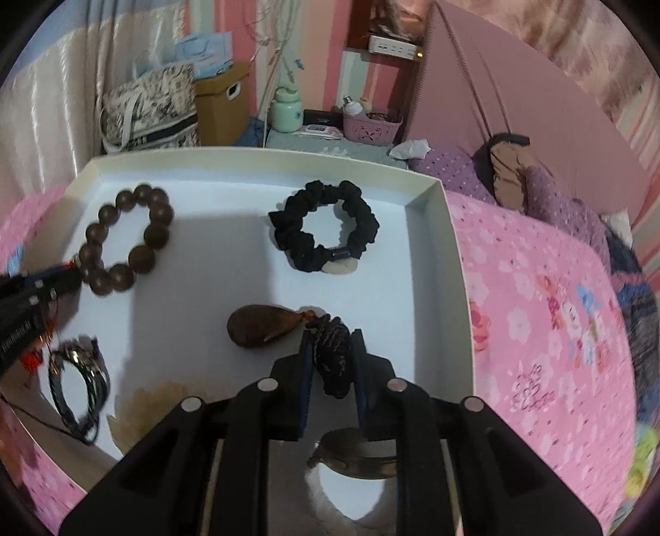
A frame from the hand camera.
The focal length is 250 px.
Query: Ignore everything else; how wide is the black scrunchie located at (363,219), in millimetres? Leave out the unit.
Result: 62
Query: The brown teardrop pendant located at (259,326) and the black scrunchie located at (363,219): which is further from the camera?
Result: black scrunchie
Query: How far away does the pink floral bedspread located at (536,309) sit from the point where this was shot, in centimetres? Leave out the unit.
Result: 14.9
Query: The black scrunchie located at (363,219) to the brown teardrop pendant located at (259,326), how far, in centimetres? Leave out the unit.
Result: 9.0
